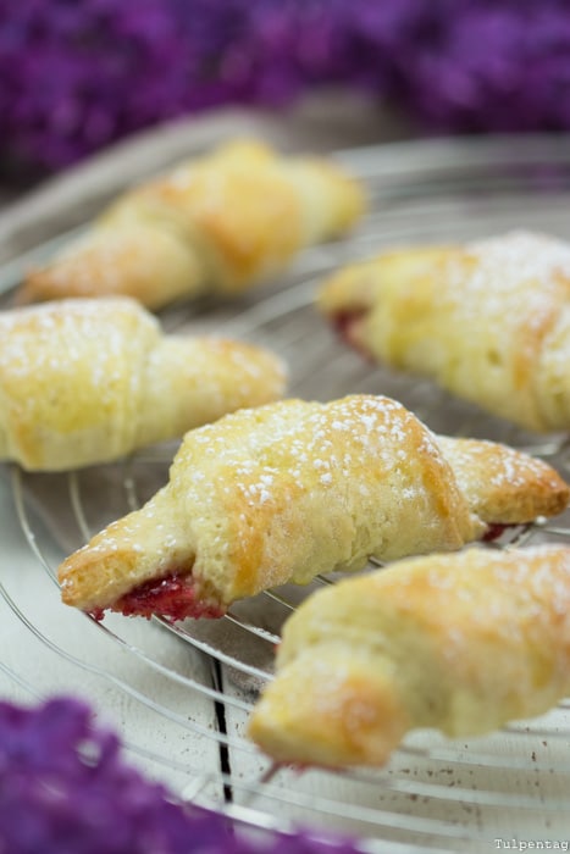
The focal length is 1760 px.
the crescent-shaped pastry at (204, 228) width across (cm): 3.7
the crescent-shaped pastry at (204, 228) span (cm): 9.5
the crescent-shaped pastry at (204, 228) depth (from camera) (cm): 46.8
